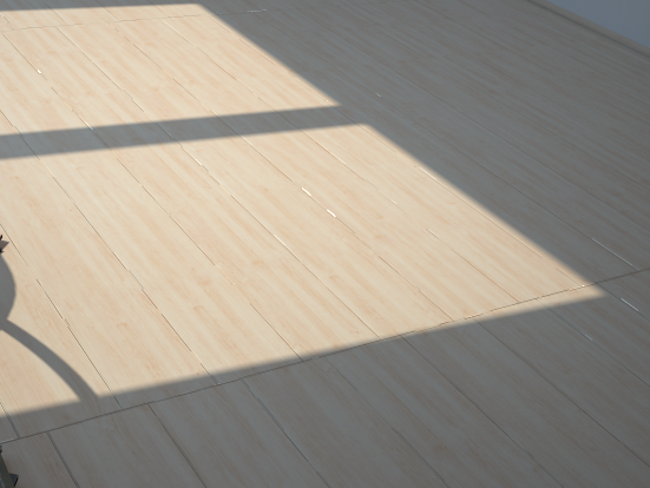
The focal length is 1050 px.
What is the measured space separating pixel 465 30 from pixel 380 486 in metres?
3.30

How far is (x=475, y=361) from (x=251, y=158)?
1.19m

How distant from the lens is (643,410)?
275 centimetres

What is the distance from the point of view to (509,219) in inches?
139

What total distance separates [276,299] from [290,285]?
3.5 inches

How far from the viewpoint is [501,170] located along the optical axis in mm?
3851

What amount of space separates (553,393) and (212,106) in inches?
70.7

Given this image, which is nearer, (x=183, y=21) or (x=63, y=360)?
(x=63, y=360)

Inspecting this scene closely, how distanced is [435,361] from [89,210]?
1140 millimetres

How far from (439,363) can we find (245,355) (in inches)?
20.0

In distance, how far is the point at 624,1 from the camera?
5291 mm

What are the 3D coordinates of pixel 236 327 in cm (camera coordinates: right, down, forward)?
(-23, 22, 276)

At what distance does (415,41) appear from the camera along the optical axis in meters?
4.93

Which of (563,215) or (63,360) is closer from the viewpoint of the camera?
(63,360)

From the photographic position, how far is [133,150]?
11.6 ft

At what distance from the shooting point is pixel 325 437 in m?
2.45

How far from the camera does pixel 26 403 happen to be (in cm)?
237

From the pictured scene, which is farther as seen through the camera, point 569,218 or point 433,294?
point 569,218

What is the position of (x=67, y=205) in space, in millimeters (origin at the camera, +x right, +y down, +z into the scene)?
(-786, -116, 3145)

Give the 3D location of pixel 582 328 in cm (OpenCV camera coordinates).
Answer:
(72, 23, 304)

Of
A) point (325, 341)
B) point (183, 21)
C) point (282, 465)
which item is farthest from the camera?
point (183, 21)

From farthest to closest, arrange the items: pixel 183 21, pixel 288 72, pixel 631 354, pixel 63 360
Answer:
pixel 183 21 > pixel 288 72 > pixel 631 354 > pixel 63 360

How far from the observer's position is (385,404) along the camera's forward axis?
2592mm
